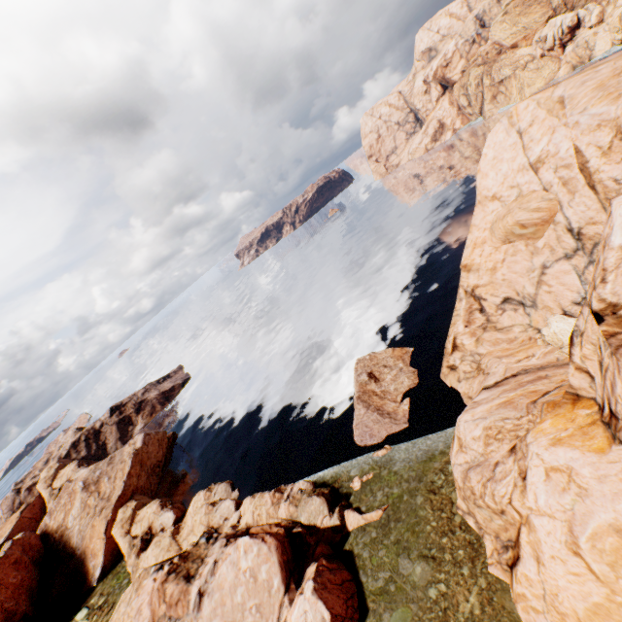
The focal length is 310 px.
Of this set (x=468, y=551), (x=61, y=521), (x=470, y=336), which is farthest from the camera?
(x=61, y=521)

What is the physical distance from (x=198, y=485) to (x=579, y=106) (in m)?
59.2

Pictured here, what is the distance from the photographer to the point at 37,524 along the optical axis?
66.8 meters

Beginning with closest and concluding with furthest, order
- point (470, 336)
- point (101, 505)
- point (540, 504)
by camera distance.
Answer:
point (540, 504) < point (470, 336) < point (101, 505)

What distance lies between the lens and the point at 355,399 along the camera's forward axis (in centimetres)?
3725

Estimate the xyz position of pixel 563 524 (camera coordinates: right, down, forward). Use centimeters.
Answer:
(1040, 880, 1283)

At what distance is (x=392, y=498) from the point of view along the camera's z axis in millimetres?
25391

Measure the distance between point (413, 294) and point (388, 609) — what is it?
40522 millimetres

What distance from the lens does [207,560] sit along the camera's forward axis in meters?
24.5

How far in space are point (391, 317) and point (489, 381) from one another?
83.9 ft

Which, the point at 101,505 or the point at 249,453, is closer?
the point at 249,453

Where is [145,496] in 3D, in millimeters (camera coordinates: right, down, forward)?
(-27240, 30435, 51125)

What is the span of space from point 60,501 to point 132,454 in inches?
862

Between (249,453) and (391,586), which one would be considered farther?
(249,453)

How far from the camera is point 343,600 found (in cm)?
1956

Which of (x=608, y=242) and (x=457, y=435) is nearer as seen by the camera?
(x=608, y=242)

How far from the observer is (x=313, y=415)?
43594mm

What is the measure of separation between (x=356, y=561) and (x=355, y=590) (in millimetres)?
1923

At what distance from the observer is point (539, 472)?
1427 centimetres

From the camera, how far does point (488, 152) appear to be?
89.8 feet

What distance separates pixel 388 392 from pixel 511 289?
1720 centimetres

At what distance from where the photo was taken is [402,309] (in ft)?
164

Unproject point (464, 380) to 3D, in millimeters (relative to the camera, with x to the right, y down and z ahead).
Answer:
(15358, 6972, 31203)
